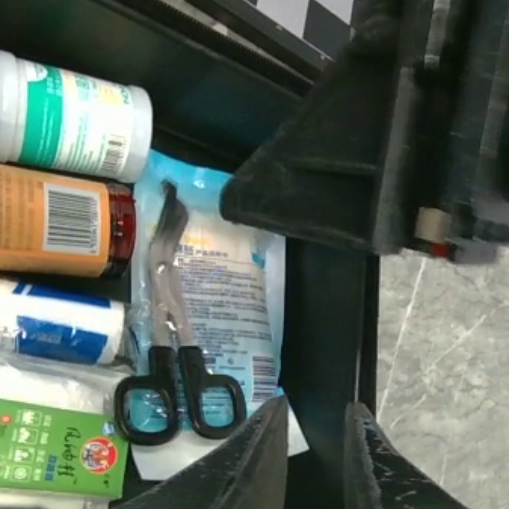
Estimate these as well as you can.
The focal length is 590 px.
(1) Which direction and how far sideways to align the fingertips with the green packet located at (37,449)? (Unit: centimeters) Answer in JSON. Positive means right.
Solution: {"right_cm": -12}
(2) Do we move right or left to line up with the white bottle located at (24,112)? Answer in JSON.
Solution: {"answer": "left"}
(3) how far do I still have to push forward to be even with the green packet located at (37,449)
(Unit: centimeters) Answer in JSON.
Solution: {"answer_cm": 4}
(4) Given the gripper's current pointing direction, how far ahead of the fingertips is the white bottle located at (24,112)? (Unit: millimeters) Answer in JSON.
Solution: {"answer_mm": 146}
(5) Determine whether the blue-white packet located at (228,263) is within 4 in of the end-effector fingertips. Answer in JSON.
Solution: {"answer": false}
